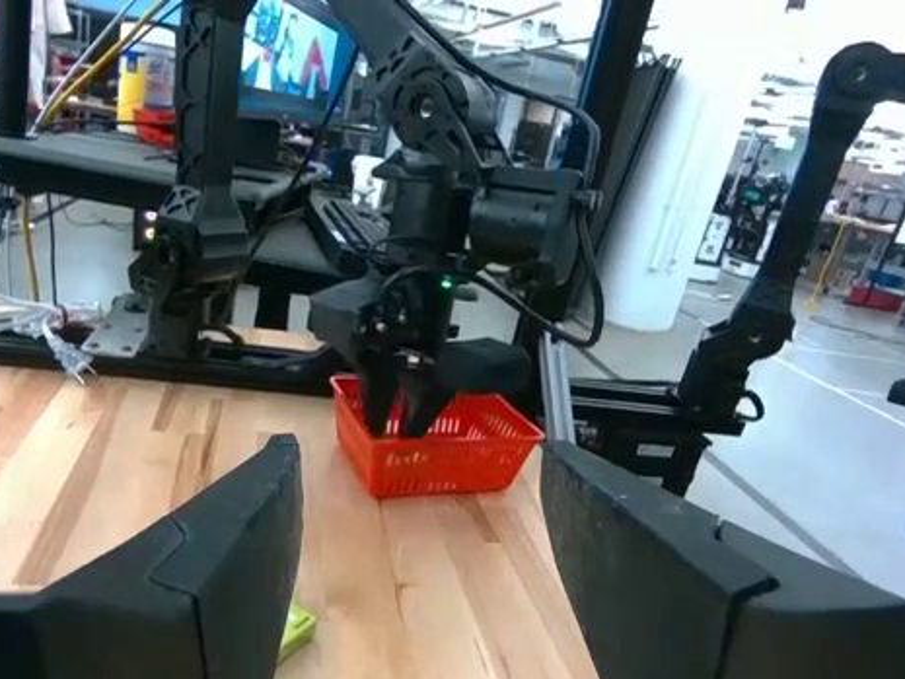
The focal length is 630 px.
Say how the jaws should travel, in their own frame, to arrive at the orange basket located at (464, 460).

right by 2.5 inches, down by 7.4 inches, forward by 13.3 inches

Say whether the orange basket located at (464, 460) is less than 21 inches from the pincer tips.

yes

